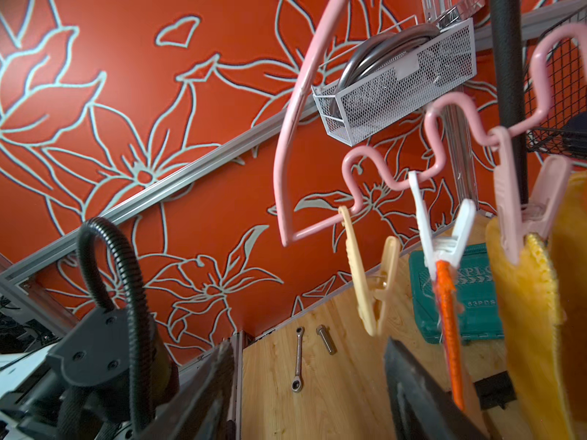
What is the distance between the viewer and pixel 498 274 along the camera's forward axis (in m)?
0.165

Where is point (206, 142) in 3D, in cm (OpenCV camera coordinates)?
(-17.9, -15.2, 52.1)

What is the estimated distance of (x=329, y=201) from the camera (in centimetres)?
61.7

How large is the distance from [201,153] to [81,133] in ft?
0.691

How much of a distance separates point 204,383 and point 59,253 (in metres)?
0.647

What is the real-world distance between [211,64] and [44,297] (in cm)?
59.8

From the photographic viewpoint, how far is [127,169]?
1.707 feet

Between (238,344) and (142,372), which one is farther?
(238,344)

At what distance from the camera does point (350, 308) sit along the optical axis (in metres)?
0.588

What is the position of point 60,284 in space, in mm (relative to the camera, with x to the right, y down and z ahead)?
(-521, 134, 594)

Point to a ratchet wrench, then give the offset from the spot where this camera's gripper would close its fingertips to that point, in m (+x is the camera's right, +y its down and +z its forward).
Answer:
(298, 358), offset (0.007, 0.236, 0.458)

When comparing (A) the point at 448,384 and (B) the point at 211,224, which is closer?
(A) the point at 448,384

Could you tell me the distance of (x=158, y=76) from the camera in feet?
1.537

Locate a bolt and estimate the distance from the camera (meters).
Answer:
[325,338], 0.548 meters

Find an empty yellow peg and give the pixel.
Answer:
[361,288]

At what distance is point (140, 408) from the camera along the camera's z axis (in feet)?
0.503

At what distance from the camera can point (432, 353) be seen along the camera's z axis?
0.428m

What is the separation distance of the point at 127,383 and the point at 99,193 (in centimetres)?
47.2

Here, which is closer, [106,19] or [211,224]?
[106,19]

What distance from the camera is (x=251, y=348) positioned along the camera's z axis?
2.135 ft
